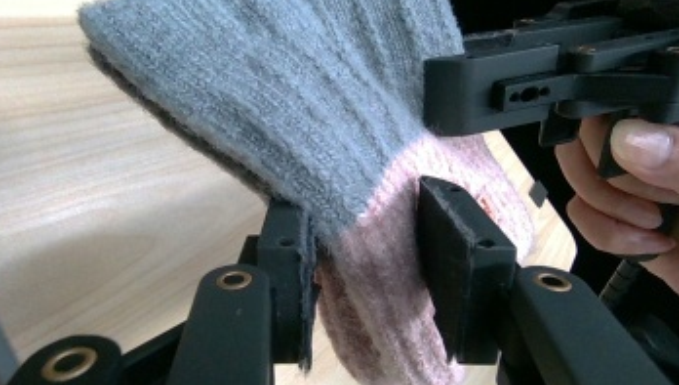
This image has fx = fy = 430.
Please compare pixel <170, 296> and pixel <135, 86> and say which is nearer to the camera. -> pixel <135, 86>
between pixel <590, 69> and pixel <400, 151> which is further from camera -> pixel <590, 69>
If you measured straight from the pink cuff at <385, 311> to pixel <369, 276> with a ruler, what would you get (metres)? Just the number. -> 0.009
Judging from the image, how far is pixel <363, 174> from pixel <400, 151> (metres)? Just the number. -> 0.014
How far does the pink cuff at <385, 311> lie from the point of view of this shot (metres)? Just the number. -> 0.094
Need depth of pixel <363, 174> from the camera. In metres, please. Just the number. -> 0.094
